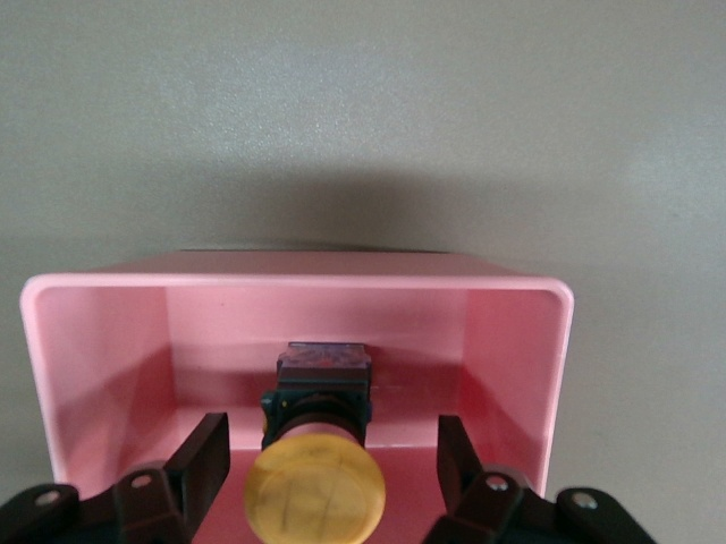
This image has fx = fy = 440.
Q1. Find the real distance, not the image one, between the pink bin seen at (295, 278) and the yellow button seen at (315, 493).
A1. 57 millimeters

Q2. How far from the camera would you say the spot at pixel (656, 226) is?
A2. 190 millimeters

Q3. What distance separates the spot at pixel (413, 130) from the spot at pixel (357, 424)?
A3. 112 millimeters

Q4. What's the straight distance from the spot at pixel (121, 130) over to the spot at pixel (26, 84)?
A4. 36 millimeters

